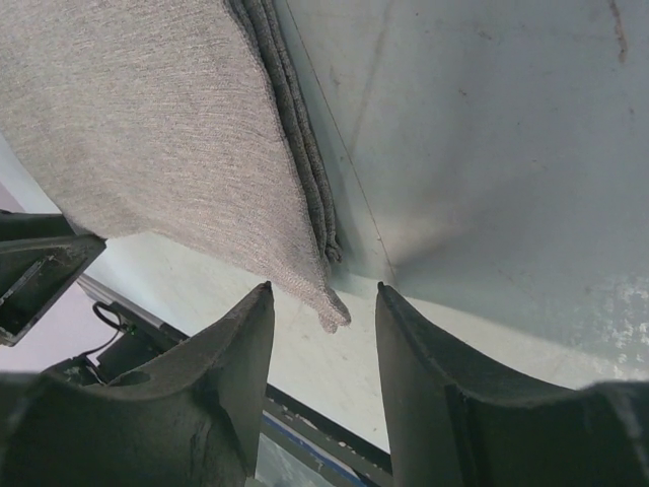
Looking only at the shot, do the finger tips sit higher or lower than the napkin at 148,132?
lower
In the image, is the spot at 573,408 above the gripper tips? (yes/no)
no
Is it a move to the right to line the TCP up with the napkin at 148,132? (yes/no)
no
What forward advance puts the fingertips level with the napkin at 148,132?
7 centimetres
